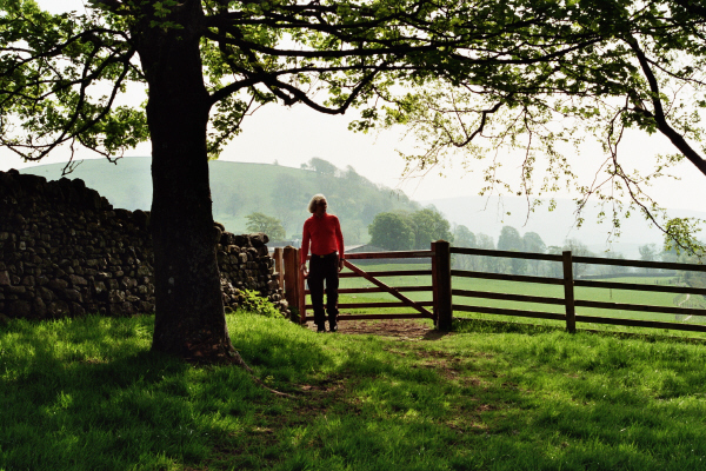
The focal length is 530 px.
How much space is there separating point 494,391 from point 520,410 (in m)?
0.68

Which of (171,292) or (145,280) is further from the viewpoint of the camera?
(145,280)

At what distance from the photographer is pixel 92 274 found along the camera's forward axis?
280 inches

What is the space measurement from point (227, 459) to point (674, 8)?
6.14 meters

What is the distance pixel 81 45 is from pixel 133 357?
514 centimetres

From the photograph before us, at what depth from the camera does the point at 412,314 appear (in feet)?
33.7

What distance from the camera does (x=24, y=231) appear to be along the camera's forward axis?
21.5ft

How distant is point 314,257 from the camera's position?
8641 millimetres

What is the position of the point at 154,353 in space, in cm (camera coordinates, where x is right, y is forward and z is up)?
(-192, 511, -114)

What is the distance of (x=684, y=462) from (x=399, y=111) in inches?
246

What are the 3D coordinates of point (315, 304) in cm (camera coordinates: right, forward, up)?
(-62, 888, -115)

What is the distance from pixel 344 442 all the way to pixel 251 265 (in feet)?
20.8

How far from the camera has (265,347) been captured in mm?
6012

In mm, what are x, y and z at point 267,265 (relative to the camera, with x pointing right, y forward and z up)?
(-1616, 10023, -568)

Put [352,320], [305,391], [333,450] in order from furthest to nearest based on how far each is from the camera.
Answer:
[352,320] > [305,391] > [333,450]

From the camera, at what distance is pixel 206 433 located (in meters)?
3.75

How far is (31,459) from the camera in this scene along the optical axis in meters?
3.07

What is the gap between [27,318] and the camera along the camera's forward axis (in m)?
6.32

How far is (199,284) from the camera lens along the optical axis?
17.3 feet

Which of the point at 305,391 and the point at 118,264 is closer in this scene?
the point at 305,391

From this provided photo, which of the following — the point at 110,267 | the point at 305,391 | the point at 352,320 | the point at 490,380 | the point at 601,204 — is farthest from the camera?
the point at 352,320

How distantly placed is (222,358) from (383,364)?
1873 mm

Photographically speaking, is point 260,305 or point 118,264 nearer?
point 118,264
